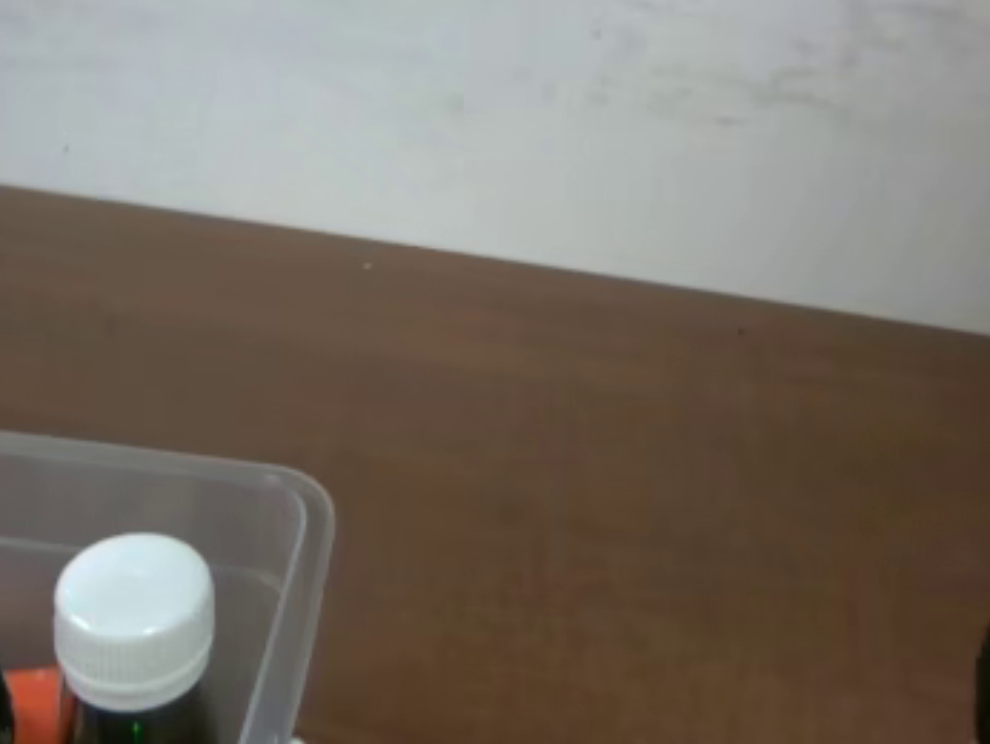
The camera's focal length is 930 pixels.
The lateral move that lines the hand up with the dark bottle is 0.060 m left.
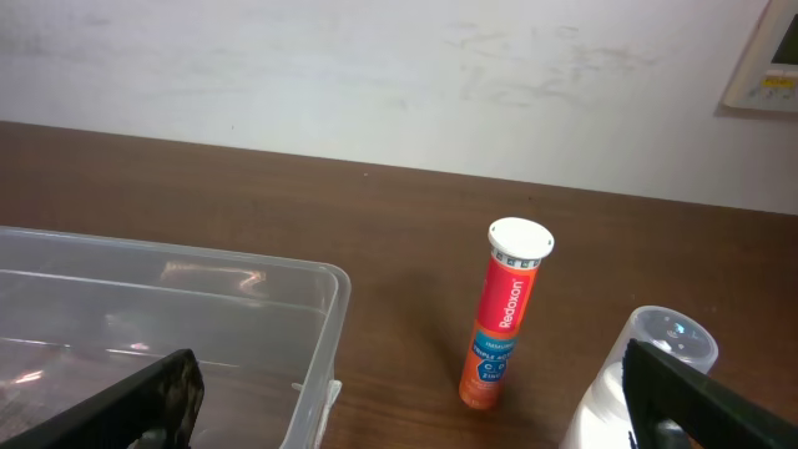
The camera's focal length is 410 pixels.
The lateral move that lines the hand up with the orange tube is 0.062 m right.
